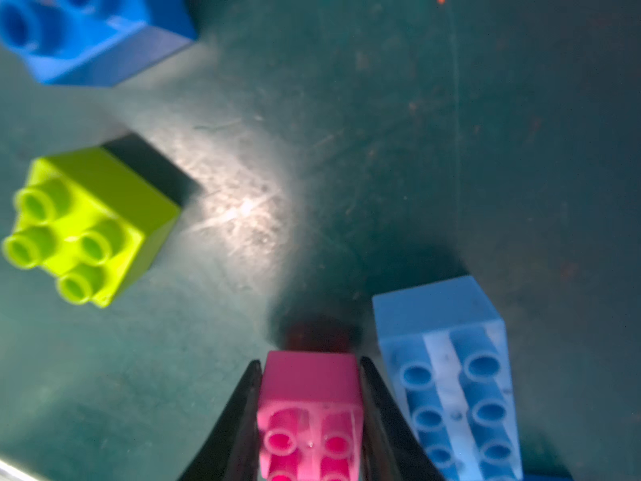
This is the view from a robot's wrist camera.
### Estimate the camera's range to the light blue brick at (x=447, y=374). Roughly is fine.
78 mm

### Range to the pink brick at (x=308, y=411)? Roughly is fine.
72 mm

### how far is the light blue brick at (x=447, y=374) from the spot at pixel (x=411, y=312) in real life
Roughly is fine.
17 mm

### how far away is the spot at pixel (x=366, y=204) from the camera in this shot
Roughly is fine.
83 mm

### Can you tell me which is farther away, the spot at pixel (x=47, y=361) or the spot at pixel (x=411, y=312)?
the spot at pixel (x=47, y=361)

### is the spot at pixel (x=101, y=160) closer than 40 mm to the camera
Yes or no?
no

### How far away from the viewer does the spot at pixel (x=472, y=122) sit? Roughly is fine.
73 mm

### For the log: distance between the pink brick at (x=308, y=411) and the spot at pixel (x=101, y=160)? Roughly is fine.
90 mm

